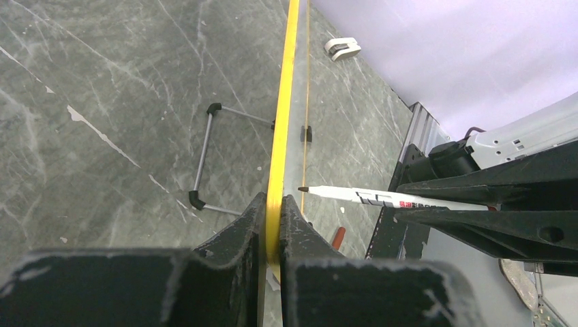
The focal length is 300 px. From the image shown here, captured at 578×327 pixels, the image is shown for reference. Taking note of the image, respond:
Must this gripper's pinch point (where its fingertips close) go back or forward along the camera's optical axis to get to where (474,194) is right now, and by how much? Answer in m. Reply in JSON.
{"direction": "forward", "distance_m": 0.034}

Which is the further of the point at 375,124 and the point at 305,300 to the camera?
the point at 375,124

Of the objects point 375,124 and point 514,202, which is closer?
point 514,202

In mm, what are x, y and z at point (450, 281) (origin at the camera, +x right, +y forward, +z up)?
(19, 33, -13)

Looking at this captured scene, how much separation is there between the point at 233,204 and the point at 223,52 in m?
0.26

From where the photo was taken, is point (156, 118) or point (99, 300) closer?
point (99, 300)

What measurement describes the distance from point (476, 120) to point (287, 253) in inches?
34.54

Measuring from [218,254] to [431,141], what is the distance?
2.646ft

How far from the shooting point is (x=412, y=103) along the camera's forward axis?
83.1 cm

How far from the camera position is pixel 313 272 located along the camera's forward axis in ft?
0.11

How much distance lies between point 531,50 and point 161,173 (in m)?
0.78

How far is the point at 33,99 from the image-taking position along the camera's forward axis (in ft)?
1.00

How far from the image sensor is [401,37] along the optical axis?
2.403 feet

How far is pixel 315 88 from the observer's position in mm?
583

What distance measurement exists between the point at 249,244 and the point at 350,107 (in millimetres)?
578

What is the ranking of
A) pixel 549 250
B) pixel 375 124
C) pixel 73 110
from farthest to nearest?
pixel 375 124 → pixel 73 110 → pixel 549 250

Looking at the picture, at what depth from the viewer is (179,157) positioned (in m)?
0.37

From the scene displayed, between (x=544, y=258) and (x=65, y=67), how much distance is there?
1.535ft

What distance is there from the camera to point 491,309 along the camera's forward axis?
0.61 metres

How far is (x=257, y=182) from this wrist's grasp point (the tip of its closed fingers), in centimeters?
27.2

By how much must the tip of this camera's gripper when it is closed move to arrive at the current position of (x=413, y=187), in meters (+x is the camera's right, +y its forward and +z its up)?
(0.090, 0.047, 0.003)

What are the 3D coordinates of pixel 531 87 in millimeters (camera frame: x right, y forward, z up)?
(565, 673, 181)

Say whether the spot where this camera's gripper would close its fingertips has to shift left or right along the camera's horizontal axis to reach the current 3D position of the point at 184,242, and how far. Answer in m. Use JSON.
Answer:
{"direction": "left", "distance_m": 0.111}

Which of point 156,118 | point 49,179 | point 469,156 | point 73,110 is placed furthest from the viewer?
point 469,156

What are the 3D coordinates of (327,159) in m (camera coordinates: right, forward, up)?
(0.069, 0.519, 0.010)

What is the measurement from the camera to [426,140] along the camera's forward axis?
75.2cm

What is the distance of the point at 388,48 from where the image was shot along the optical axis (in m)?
0.77
